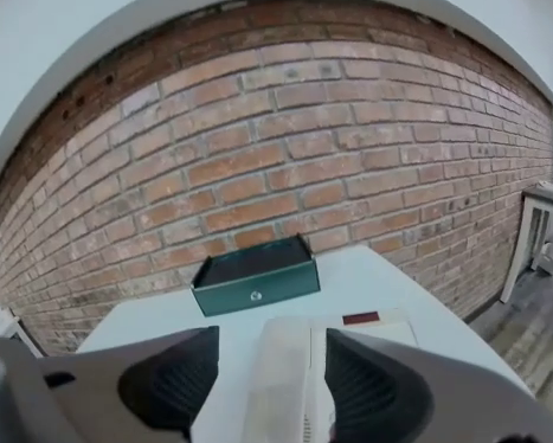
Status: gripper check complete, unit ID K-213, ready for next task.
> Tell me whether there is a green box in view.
Yes, there is a green box in view.
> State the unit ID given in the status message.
K-213
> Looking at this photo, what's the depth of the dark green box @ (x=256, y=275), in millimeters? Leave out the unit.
315
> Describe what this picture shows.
A gripper with two dark fingers reaches over a white table holding a dark green box and a pale, off-white device, with a brick wall behind.
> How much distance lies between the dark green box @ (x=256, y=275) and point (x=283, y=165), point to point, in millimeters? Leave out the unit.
258
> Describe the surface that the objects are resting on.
The objects are resting on a white tabletop.
